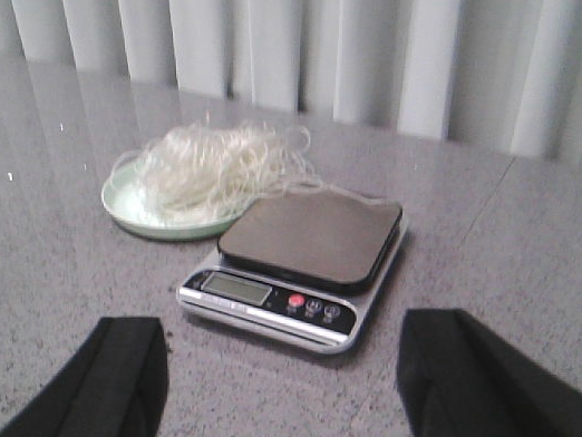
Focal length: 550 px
> Distance of the vermicelli at pixel [209, 166] relative to the scale at pixel [296, 284]? Roughly is fine.
7 inches
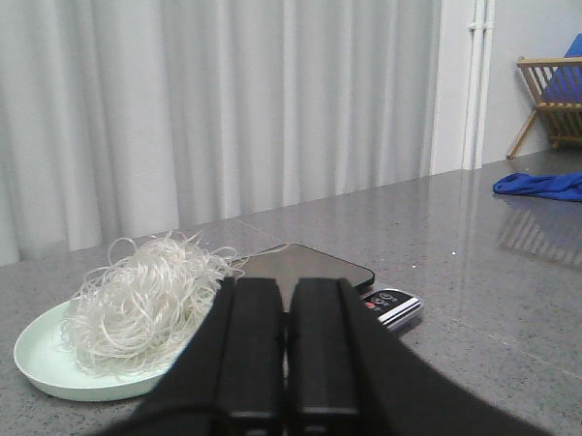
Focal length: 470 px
> Distance of the wooden rack at pixel [559, 106] relative to the vermicelli at pixel [137, 300]? Roughly is fine.
54 inches
